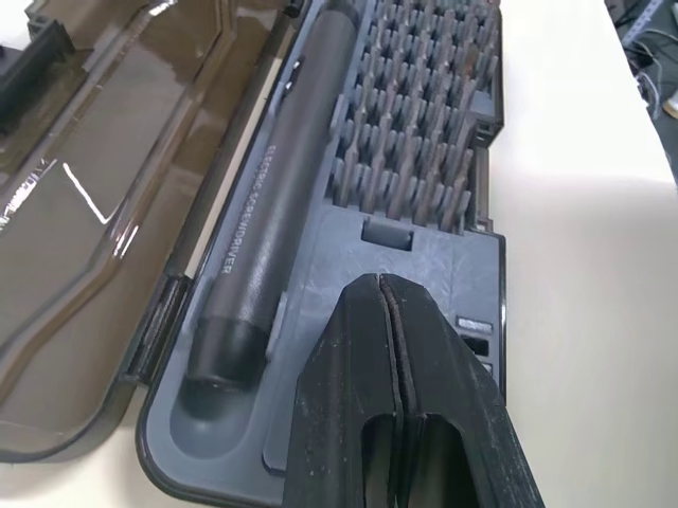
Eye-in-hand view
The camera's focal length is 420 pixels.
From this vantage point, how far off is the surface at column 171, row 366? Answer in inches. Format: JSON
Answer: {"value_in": 3.7}
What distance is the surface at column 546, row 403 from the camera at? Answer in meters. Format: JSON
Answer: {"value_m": 0.119}
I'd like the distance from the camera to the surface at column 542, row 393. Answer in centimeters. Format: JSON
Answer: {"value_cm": 12.1}
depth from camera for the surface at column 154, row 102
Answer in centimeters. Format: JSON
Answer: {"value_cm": 14.7}
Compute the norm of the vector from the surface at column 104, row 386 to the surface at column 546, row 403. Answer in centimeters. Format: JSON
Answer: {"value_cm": 11.9}
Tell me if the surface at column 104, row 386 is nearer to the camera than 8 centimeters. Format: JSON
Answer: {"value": false}
